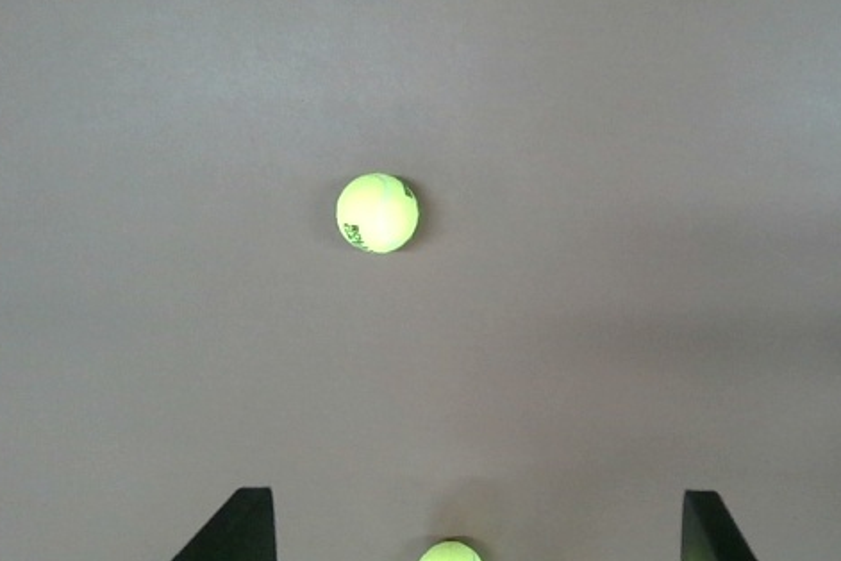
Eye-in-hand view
- width across the tennis ball located at <379, 211>: 0.068 m
- the tennis ball located at <379, 211> camera depth: 0.568 m
